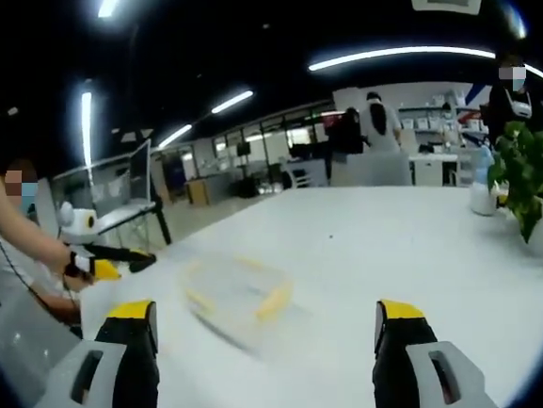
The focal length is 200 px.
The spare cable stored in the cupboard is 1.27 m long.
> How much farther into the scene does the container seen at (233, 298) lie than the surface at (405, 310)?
About 25.2 cm
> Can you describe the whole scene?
A white table fills the foreground, with a blurry, clear object with yellow parts above or on it and a leafy plant at the right. A person with an arm reaching out is at the left, beside a white and black device with a yellow part. Behind the table is an open office with several people, shelves and long ceiling lights.
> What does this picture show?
It shows an open black and yellow gripper over a white table in an office where several people are around.
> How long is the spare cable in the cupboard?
The spare cable is 1.27 m long.
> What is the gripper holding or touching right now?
The gripper isn't holding anything; its jaws are open and apart.
